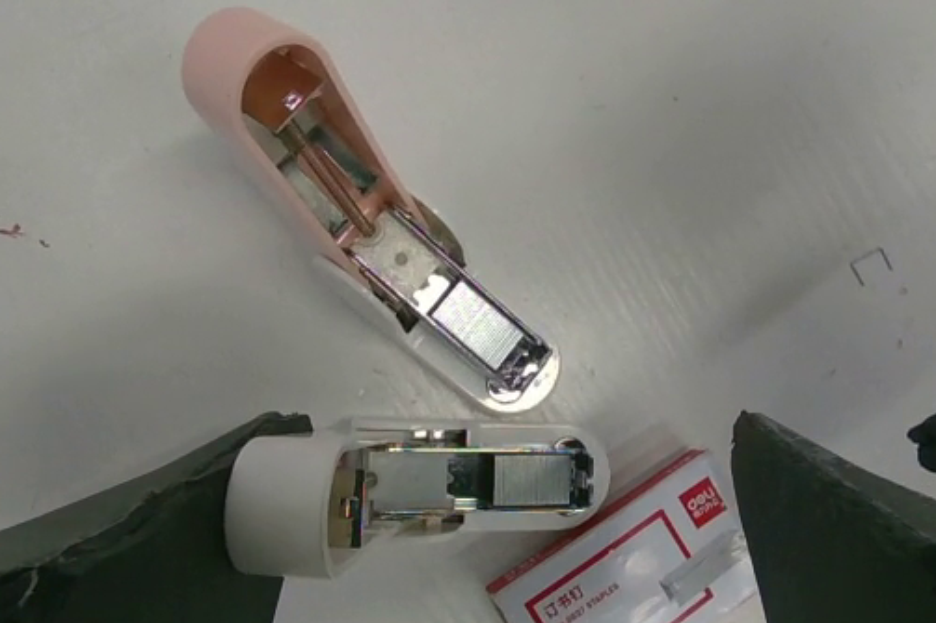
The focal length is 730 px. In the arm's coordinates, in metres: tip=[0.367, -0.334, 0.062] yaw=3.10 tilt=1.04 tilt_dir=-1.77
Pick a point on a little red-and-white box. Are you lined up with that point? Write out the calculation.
Little red-and-white box: pixel (587, 609)
Going straight down, the gripper lands at: (483, 433)
Offset right in the image: about 0.026 m
Offset up in the image: about -0.042 m
Image right, in the arm's axes = (cos(yaw), sin(yaw)) = (cos(3.10), sin(3.10)) = (-0.999, 0.042)
Image up, in the arm's axes = (-sin(yaw), cos(yaw)) = (-0.042, -0.999)
Move = offset right * image right + offset up * image up = 0.026 * (-0.999, 0.042) + (-0.042) * (-0.042, -0.999) = (-0.024, 0.043) m
Target = tip + move = (0.367, -0.334) + (-0.024, 0.043) = (0.343, -0.291) m
Length of the move = sqrt((-0.024)^2 + 0.043^2) = 0.049 m
Lined up (within 0.02 m)? 0.049 >= 0.02, so no
